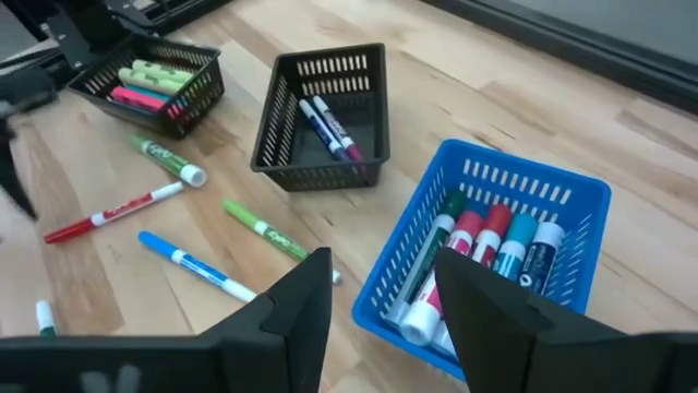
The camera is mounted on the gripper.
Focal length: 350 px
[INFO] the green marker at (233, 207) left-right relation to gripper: Left
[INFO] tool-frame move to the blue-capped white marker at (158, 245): Left by 7.1 inches; down by 3.6 inches; forward by 7.1 inches
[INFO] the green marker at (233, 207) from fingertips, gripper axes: Left by 4.6 inches; down by 2.5 inches; forward by 8.0 inches
